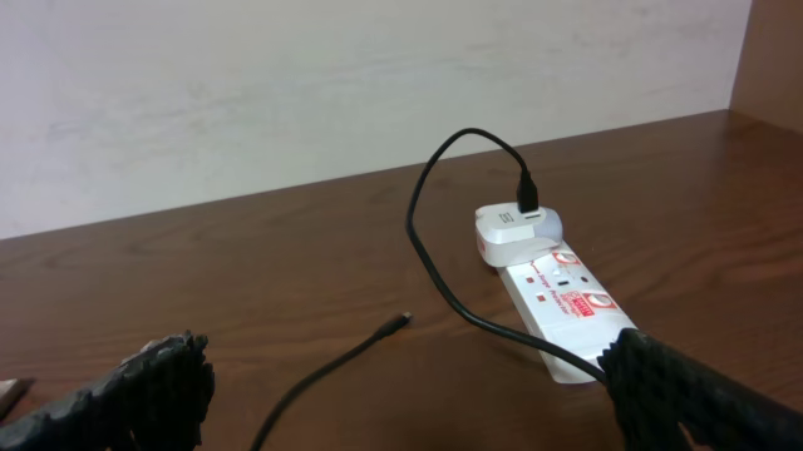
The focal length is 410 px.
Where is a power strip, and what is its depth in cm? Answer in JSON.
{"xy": [572, 315], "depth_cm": 28.1}
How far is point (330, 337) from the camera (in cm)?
34.0
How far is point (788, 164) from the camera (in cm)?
45.4
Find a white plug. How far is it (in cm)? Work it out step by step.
Pixel: (517, 237)
Edge pixels: (477, 239), (561, 225)
Size in pixels = √((561 - 477)² + (239 - 225)²) = 85 px
Physical size ≈ 7.0 cm
Distance from the camera = focal length · physical size / size in pixels = 410 · 7.0 / 85 = 33.8 cm
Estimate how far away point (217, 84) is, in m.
0.533
